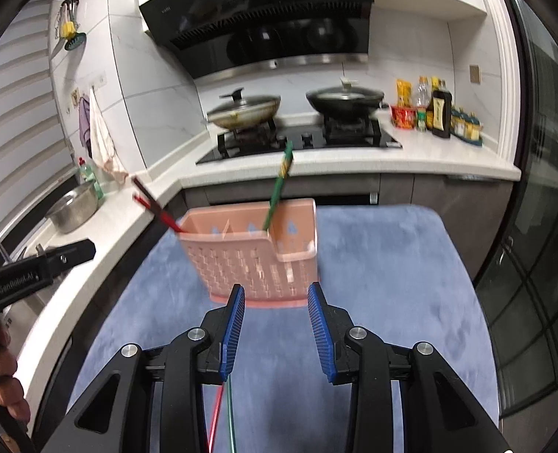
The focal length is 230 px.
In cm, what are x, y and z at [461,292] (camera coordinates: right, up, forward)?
(30.6, -10.7, 28.1)

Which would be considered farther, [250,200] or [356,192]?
[250,200]

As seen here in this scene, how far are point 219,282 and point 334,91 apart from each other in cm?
81.6

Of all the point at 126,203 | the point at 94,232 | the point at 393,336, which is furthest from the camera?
the point at 126,203

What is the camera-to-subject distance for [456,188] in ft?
1.992

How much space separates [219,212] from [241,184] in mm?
434

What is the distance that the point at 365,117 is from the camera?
2.605 ft

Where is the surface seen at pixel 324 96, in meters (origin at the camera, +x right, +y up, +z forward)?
(0.167, 0.477, 0.731)

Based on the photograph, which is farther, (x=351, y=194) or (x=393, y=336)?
(x=351, y=194)

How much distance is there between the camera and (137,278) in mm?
435

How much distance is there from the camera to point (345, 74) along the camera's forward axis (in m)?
0.919

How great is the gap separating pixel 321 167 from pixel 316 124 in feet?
1.715

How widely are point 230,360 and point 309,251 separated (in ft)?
0.707

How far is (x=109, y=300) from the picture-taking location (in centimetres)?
43.1

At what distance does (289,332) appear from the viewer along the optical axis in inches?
11.86

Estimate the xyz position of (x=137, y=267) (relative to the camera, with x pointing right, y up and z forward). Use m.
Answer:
(-0.397, -0.111, 0.546)

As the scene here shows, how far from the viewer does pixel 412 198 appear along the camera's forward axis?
0.670 meters

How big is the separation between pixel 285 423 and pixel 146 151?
0.914 metres

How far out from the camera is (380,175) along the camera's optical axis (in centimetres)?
64.6

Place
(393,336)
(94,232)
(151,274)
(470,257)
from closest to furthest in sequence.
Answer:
(393,336), (151,274), (94,232), (470,257)

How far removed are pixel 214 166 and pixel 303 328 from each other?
2.064 feet

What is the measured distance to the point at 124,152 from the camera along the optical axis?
707 mm

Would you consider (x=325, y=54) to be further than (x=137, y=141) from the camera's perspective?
Yes
